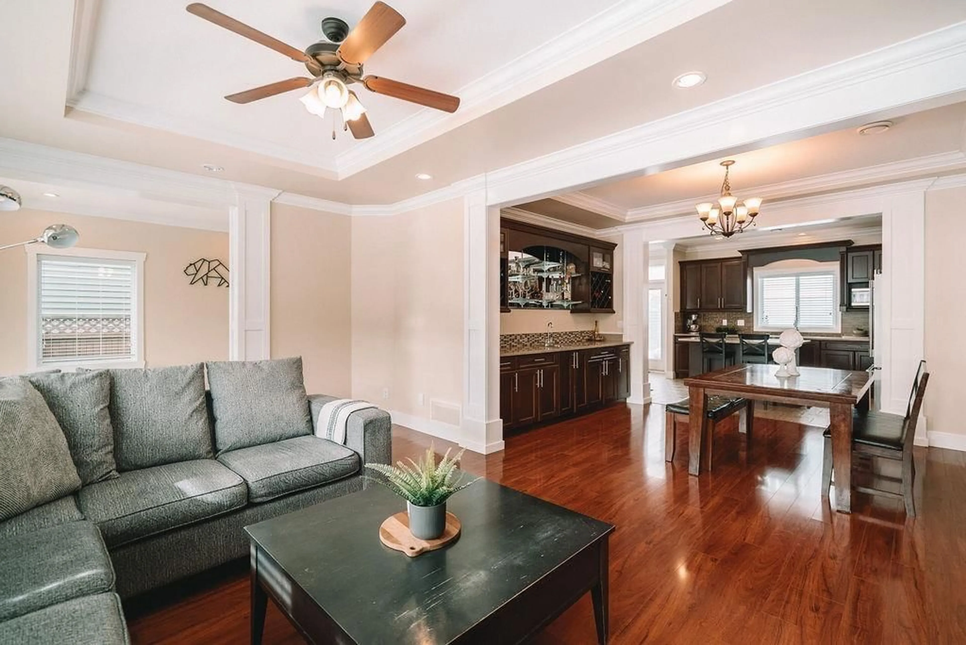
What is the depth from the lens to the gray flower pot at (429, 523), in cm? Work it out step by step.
Edges: (407, 518), (446, 518)
True size across the view ≈ 13.4 cm
Apparent size = 446 − 407 = 39 px
Focal length ≈ 440 px
Distance from the camera = focal length × true size ÷ apparent size = 440 × 13.4 ÷ 39 = 151.2 cm
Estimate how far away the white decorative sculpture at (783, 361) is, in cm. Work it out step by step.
Edges: (782, 346), (787, 377)
True size across the view ≈ 27.3 cm
Apparent size = √((787 − 782)² + (377 − 346)²) = 31 px
Distance from the camera = focal length × true size ÷ apparent size = 440 × 27.3 ÷ 31 = 387.5 cm
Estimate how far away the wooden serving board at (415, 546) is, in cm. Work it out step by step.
Edges: (378, 533), (460, 534)
True size across the view ≈ 28.6 cm
Apparent size = √((460 − 378)² + (534 − 533)²) = 82 px
Distance from the camera = focal length × true size ÷ apparent size = 440 × 28.6 ÷ 82 = 153.5 cm
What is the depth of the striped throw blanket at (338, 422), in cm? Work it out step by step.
Edges: (315, 434), (376, 407)
True size across the view ≈ 42.2 cm
Apparent size = √((376 − 315)² + (434 − 407)²) = 67 px
Distance from the camera = focal length × true size ÷ apparent size = 440 × 42.2 ÷ 67 = 277.1 cm
